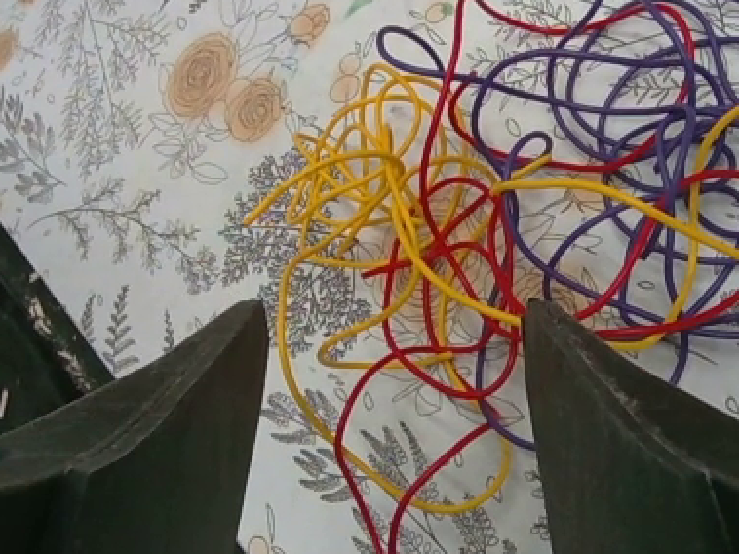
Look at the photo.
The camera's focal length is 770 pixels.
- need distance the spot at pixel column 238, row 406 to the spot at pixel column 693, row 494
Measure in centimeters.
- Just about 7.8 centimeters.
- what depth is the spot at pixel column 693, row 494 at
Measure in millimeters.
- It's roughly 64 millimeters from the lens.
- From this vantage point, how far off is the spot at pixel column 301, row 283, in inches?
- Approximately 10.2 inches.
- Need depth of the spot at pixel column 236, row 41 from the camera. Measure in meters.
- I'd estimate 0.312 meters.
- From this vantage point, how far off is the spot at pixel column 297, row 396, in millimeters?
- Around 245 millimeters.
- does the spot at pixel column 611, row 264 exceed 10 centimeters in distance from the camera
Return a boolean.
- True
